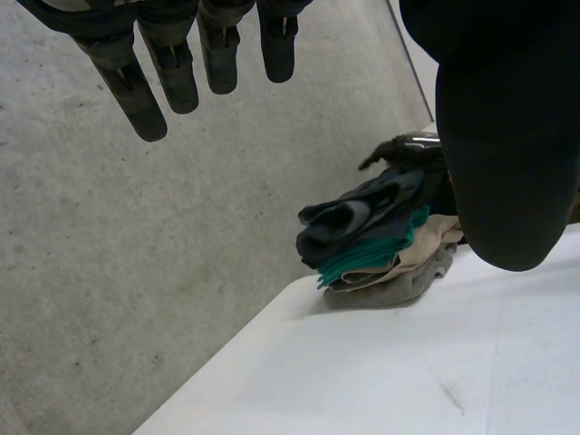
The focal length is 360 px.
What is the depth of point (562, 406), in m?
0.316
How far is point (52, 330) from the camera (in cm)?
54.7
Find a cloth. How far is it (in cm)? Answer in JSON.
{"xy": [405, 289], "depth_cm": 57.6}
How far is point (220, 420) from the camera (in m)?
0.514
